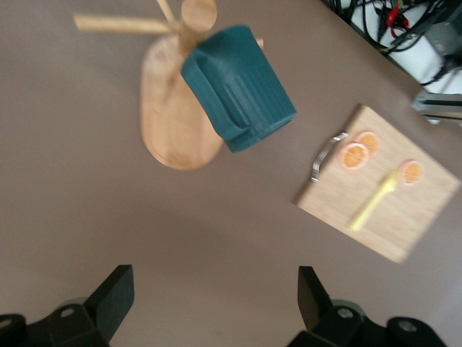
the cup offset left or right - 6 mm right
EE vertical move in image to aim at the cup - up
TCP to the cup along tool axis - 74 mm
